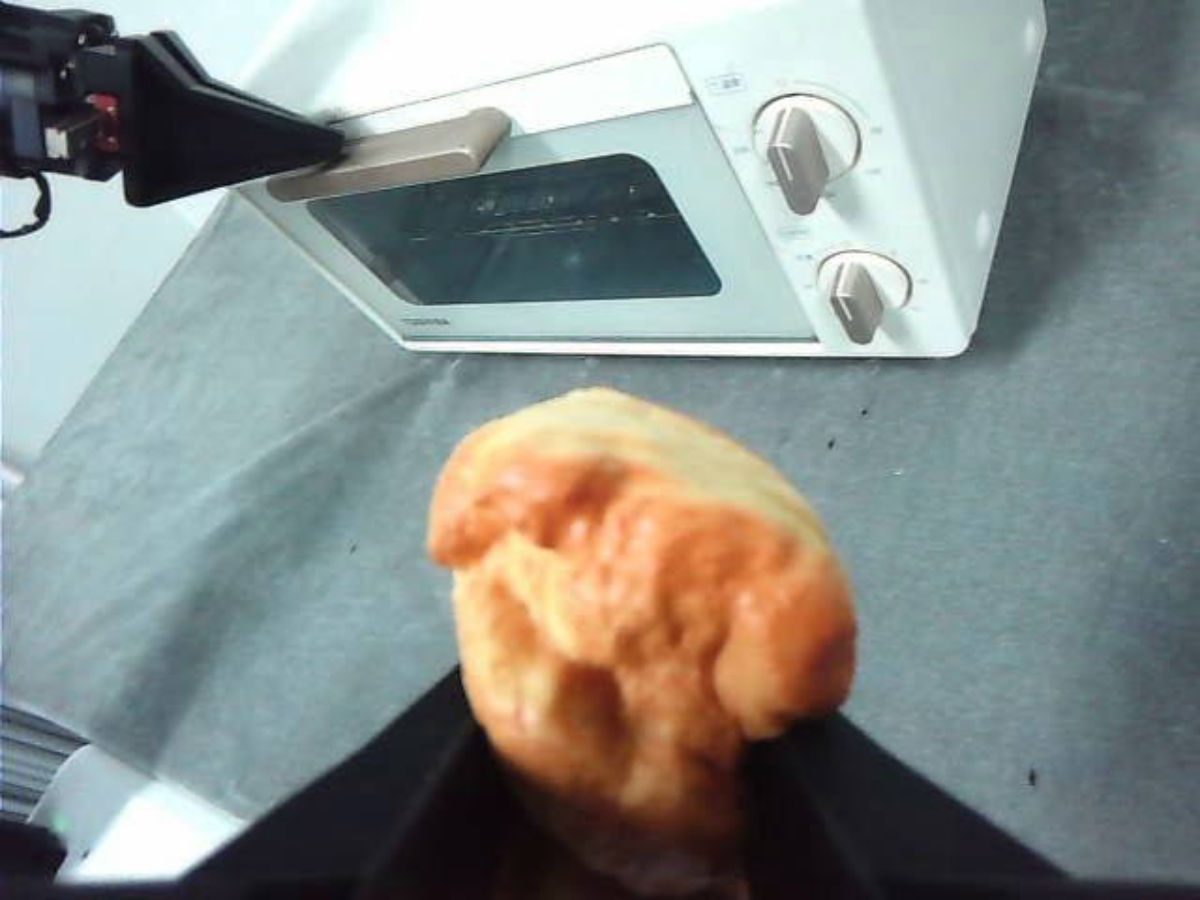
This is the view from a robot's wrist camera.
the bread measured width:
1.7 inches.
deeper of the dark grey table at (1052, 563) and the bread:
The dark grey table.
